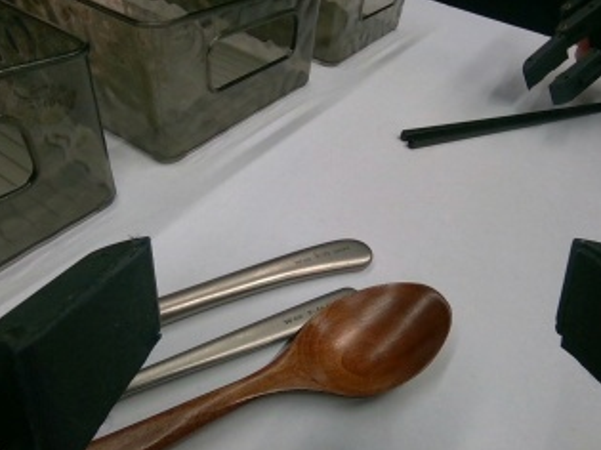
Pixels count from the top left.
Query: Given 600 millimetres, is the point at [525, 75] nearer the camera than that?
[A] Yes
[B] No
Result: [A]
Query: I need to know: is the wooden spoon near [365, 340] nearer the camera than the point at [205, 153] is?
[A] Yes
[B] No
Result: [A]
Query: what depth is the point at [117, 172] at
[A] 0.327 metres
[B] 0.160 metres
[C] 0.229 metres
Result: [C]
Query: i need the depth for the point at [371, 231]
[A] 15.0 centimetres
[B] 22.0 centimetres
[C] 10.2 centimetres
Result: [B]
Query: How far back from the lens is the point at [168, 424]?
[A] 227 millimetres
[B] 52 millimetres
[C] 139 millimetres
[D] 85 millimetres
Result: [C]
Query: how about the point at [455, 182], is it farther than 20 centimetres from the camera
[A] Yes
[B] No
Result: [A]
